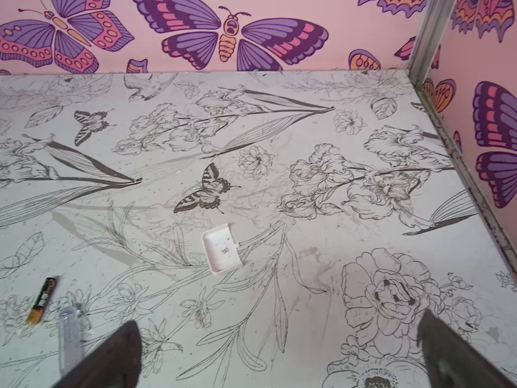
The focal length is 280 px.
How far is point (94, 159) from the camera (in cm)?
43.8
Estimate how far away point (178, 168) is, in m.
0.424
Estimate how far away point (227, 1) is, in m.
0.536
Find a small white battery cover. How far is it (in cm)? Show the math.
Position in the image: (221, 246)
Edge pixels: (213, 228), (229, 270)
Span in the image = √((229 - 213)² + (270 - 228)²) = 45 px
Actual span ≈ 5.4 cm
Depth = focal length × actual span / span in the image = 280 × 5.4 / 45 = 33.6 cm
